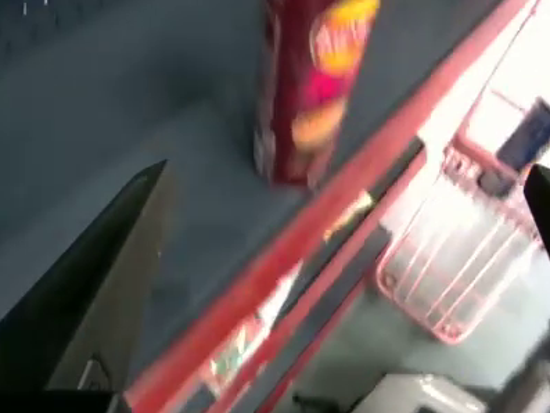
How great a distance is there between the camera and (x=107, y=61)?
1.443ft

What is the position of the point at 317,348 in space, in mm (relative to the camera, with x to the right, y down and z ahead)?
(112, 367, 1164)

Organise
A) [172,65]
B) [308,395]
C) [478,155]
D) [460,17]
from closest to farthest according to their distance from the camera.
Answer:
[172,65]
[460,17]
[478,155]
[308,395]

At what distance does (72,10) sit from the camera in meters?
0.446

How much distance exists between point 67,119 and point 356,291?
95.7cm

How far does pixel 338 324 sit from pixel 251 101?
934 mm

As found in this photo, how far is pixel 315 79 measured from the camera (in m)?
0.282

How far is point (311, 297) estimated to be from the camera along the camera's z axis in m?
0.780

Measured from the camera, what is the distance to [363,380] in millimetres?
1198

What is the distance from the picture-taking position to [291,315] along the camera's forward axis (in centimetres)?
75.5

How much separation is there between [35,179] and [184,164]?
0.114 meters

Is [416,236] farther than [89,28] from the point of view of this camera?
Yes

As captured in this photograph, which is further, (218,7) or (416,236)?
(416,236)

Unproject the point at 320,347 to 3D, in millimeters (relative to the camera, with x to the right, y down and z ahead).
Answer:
(121, 369, 1183)

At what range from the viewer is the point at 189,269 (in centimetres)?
34.0

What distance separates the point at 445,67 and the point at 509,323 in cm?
110.2

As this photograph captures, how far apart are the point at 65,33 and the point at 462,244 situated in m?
1.193

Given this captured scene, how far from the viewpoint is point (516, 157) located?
696 mm

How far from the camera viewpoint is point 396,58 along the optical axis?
0.461 m

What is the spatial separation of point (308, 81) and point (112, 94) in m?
0.216

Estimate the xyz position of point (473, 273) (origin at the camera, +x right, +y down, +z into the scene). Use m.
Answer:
(0.589, 0.202, 1.298)

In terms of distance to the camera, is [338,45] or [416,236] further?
[416,236]

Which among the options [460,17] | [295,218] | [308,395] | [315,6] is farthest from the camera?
[308,395]
